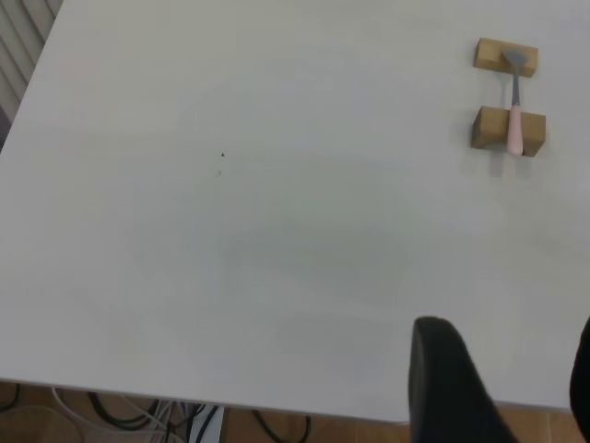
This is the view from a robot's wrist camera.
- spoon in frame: true
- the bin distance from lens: no bin visible
